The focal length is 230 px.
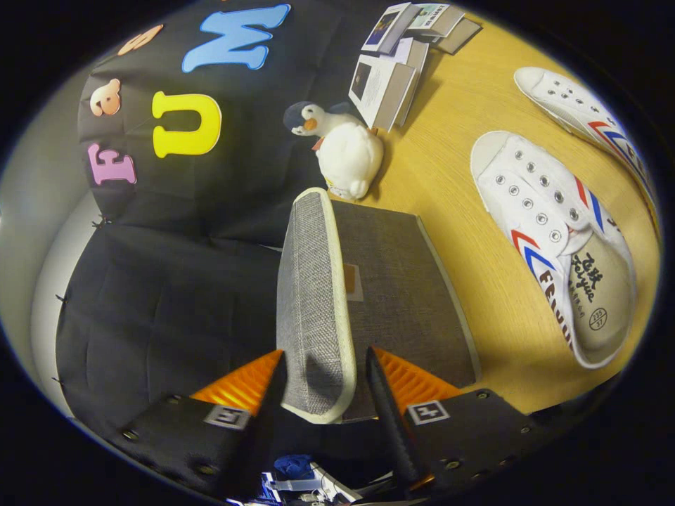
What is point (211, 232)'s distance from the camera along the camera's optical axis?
102.7 cm

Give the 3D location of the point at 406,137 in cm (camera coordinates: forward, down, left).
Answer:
(36.6, -24.7, -12.9)

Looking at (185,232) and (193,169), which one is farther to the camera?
(185,232)

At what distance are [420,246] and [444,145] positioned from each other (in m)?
0.179

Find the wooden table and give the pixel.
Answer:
(465, 126)

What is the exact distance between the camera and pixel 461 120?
236 millimetres

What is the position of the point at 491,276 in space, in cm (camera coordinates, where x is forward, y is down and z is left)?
(20.8, 2.7, -16.6)

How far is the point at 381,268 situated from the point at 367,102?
382mm

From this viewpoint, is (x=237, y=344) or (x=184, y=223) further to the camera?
(x=184, y=223)

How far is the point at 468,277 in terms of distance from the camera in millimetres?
239

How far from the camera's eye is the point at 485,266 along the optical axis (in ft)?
0.712

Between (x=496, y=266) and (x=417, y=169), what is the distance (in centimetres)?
22.4

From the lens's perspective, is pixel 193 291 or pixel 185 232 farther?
pixel 185 232

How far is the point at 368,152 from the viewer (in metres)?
0.395

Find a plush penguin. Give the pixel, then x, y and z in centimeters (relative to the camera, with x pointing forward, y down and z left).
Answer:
(343, 147), at (41.1, -23.7, -1.4)

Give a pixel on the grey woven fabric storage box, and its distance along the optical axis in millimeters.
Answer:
[403,294], 218 millimeters

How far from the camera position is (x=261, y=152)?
0.735 meters

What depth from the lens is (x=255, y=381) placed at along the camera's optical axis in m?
0.095

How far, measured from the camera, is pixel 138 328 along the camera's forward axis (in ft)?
1.884

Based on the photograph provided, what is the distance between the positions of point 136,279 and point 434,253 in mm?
1067
